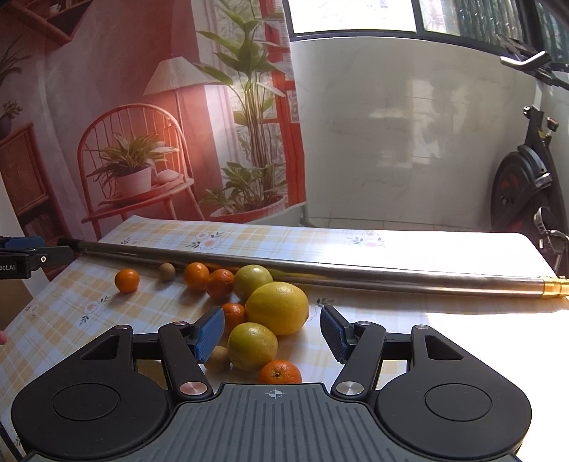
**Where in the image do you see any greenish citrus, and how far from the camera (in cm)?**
(251, 347), 22.2 centimetres

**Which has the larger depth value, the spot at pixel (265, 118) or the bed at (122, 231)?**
There isn't a bed in this view.

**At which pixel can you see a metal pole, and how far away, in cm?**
(320, 272), 31.7 centimetres

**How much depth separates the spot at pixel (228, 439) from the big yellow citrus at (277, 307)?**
About 20.7 centimetres further away.

